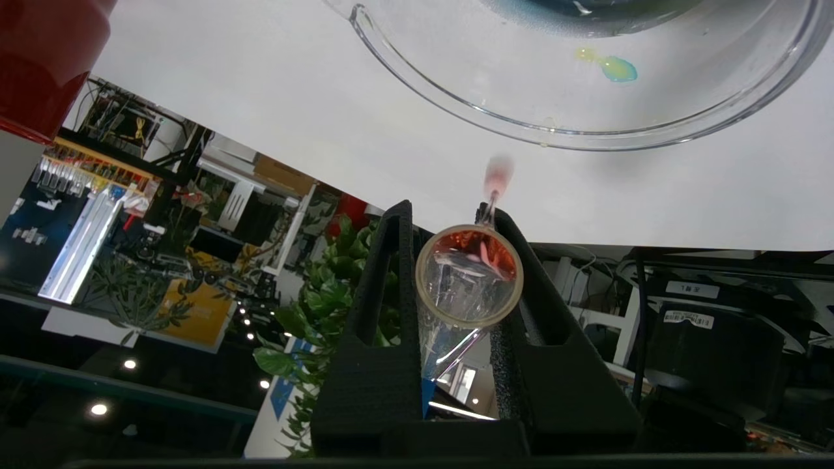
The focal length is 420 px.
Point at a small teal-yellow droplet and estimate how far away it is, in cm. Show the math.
Position in the image: (618, 69)
Edges: (602, 69), (636, 69)
Size in pixels = 636 - 602 = 34 px
Physical size ≈ 1.1 cm
Depth = focal length * physical size / size in pixels = 420 * 1.1 / 34 = 13.6 cm
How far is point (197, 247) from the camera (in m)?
2.63
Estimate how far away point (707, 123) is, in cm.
9.0
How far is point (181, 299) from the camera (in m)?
3.71
